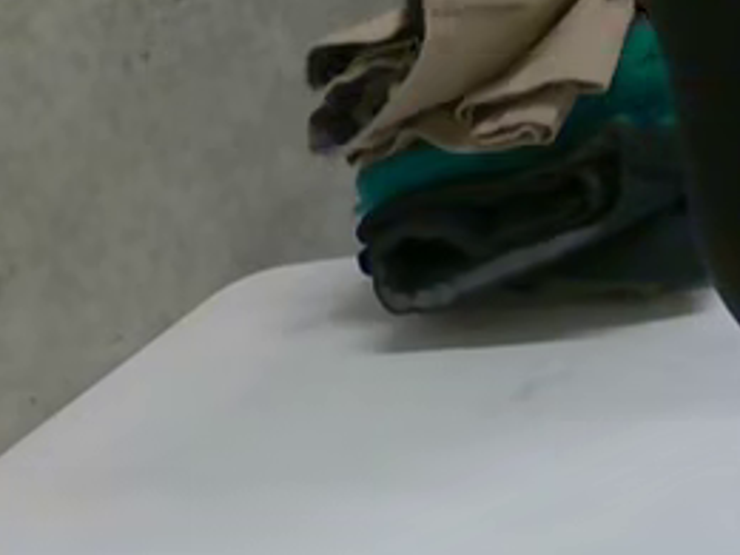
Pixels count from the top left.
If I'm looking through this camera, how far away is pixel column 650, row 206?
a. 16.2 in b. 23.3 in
b
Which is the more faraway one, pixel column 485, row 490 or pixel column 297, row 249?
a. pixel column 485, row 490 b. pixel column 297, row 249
b
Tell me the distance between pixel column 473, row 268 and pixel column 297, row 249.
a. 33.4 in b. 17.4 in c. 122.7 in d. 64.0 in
b
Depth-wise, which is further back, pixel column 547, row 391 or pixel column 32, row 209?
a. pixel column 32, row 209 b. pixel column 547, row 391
a
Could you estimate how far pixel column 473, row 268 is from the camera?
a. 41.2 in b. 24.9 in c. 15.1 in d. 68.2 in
b
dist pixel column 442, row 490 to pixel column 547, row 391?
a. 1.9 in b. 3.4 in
b
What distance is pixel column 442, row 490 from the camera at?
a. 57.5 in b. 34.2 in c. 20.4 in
c
